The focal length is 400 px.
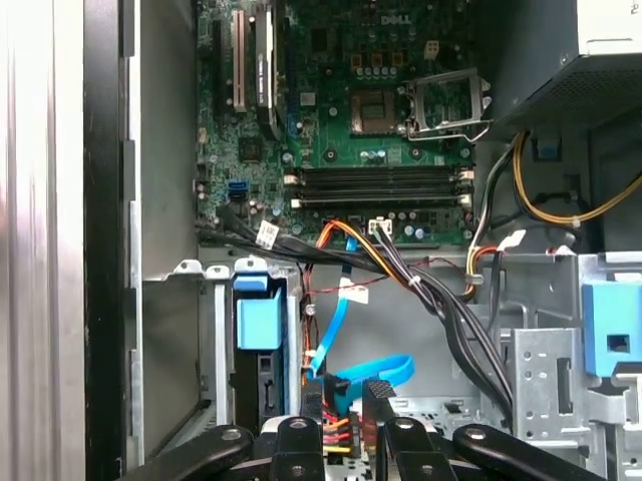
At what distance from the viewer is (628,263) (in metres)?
0.197

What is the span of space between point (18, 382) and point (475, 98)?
490 millimetres

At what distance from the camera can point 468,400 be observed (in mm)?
358

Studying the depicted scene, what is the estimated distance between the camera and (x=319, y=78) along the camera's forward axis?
355 millimetres

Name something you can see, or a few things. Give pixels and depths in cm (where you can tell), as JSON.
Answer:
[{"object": "disk", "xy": [262, 332], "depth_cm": 21.1}, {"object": "light blue data cable", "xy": [361, 372]}]

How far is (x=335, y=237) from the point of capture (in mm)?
328

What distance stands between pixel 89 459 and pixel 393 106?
329 millimetres

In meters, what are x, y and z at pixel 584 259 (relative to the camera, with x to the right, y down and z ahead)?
(0.136, 0.007, 0.202)

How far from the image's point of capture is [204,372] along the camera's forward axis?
36.6 cm

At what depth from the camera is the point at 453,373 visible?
0.996 ft

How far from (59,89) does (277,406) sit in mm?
373

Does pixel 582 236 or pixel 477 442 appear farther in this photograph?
pixel 582 236

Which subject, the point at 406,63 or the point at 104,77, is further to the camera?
the point at 406,63

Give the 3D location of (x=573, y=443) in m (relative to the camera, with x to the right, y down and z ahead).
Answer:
(0.129, 0.100, 0.199)

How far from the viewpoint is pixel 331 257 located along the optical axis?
291mm

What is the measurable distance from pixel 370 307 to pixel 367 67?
0.700 feet

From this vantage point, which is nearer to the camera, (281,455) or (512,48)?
(281,455)

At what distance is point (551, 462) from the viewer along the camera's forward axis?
9.7cm
